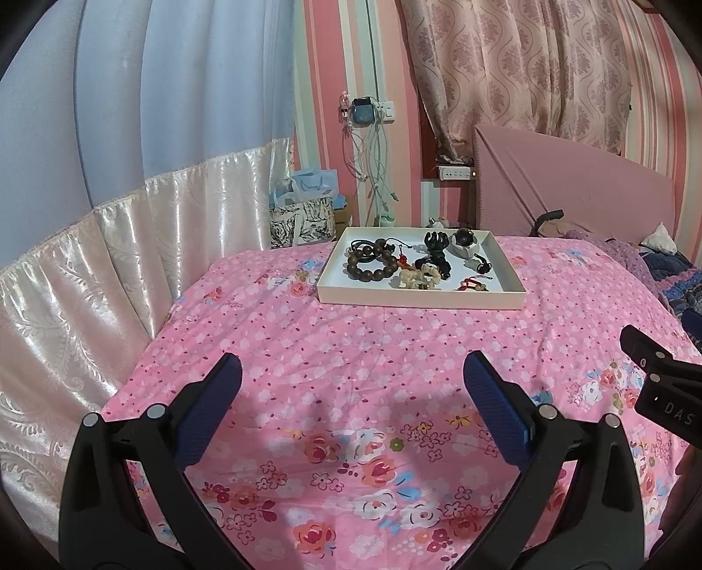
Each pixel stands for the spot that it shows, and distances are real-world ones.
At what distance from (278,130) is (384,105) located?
1.507ft

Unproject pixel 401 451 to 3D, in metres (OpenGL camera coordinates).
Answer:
(0.048, -0.162, -0.215)

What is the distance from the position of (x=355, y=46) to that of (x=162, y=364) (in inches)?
49.06

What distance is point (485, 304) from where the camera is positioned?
372 millimetres

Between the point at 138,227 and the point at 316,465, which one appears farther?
the point at 138,227

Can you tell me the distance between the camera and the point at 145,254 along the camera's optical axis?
348 mm

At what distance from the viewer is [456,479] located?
179 millimetres

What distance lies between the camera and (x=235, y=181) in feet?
1.954

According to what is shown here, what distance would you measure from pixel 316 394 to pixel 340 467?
9.3 cm

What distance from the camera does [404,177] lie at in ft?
3.704

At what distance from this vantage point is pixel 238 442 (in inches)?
8.96

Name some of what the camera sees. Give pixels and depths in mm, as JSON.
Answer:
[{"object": "pink bedspread", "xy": [351, 351], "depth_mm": 338}, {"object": "white tray", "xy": [421, 301], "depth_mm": 391}]

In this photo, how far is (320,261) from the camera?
520 millimetres

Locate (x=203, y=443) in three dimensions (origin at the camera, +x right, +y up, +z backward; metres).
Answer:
(-0.048, -0.054, -0.067)

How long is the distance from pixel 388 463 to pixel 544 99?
146.7 centimetres

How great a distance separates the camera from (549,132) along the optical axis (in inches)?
36.03

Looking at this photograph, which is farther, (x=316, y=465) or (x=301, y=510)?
(x=316, y=465)
